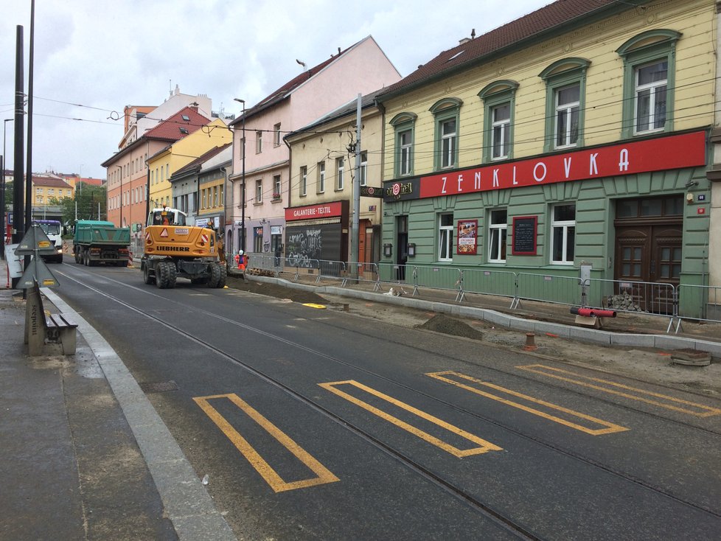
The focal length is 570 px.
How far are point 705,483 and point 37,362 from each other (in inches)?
311

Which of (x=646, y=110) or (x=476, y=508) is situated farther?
(x=646, y=110)

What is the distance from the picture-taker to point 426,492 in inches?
159

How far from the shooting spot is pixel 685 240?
13539 mm

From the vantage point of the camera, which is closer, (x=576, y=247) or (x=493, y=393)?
(x=493, y=393)

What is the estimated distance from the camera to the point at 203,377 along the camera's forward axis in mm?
7367

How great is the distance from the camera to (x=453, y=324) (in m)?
12.7

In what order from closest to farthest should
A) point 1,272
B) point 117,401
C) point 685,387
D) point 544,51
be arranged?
point 117,401
point 685,387
point 544,51
point 1,272

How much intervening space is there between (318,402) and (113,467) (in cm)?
238

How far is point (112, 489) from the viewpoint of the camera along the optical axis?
157 inches

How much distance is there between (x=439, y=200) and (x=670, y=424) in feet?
53.8

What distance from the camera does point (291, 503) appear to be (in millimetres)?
3828

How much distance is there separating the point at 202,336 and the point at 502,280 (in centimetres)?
848

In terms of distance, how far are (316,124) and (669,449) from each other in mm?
27226

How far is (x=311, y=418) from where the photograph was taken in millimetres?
5715

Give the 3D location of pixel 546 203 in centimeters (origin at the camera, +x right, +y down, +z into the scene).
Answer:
(566, -205, 1741)

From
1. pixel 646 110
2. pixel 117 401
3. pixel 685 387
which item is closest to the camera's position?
pixel 117 401

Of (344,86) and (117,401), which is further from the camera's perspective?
(344,86)

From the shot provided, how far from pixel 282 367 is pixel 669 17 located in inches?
511

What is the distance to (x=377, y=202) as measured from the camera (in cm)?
2539

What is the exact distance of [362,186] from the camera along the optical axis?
25031mm

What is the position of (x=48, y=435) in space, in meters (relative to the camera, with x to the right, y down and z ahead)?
(-2.74, 1.45, 5.02)

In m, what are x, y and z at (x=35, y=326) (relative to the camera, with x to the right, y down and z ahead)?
(-4.68, 0.81, 8.22)
